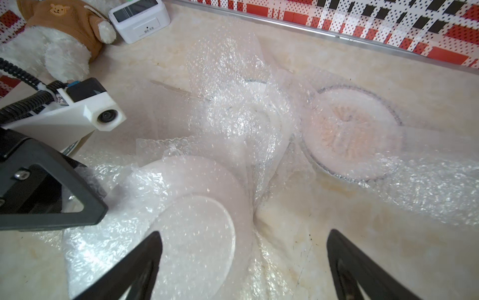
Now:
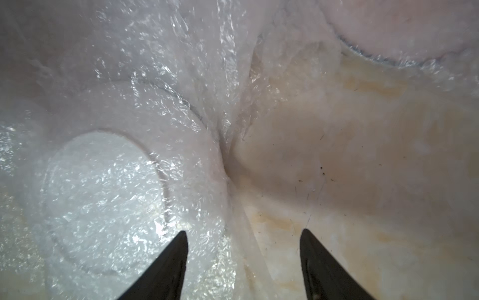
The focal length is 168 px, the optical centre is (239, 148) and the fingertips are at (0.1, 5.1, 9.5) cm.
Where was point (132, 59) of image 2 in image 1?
[219, 153]
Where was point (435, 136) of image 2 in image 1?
[379, 225]
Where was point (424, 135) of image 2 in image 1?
[372, 223]
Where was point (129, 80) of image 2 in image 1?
[213, 161]
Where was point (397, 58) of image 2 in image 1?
[346, 177]
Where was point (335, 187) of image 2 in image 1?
[318, 250]
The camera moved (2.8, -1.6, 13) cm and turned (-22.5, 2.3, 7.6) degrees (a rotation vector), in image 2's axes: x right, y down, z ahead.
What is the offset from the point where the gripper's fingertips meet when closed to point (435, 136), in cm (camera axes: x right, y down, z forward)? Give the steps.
Match in image 1: (379, 225)
Lens distortion: small
With the camera's turn undone = (379, 225) rotated by (22.5, -2.3, -7.6) degrees = (363, 137)
Shift in x = 363 − 435 = -72 px
Pixels from centre = 363 − 239 = 124 px
Depth = (focal length × move right − pixels from centre × move ahead) / shift = (168 × 2.8 − 124 × 13) / (-72) = (470.4 − 1612) / (-72) = -1141.6 / (-72) = 15.9 cm
Right of the camera ≈ 18.7 cm
Down from the camera ≈ -1.0 cm
From the fingertips = (right, down, depth) − fingertips = (18.7, -1.0, 15.9) − (0.1, 5.1, 9.5) = (18.6, -6.1, 6.4) cm
Between the fingers? no
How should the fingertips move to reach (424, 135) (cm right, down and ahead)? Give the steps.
Match in image 1: (372, 223)
Lens distortion: small
With the camera's turn undone = (372, 223) rotated by (22.5, -2.3, -7.6) degrees = (357, 136)
Shift in x = 357 − 424 = -67 px
Pixels from centre = 357 − 239 = 118 px
Depth = (focal length × move right − pixels from centre × move ahead) / shift = (168 × 2.8 − 118 × 13) / (-67) = (470.4 − 1534) / (-67) = -1063.6 / (-67) = 15.9 cm
Right of the camera ≈ 17.6 cm
Down from the camera ≈ -1.1 cm
From the fingertips = (right, down, depth) − fingertips = (17.6, -1.1, 15.9) − (0.1, 5.1, 9.5) = (17.5, -6.2, 6.4) cm
Between the fingers? no
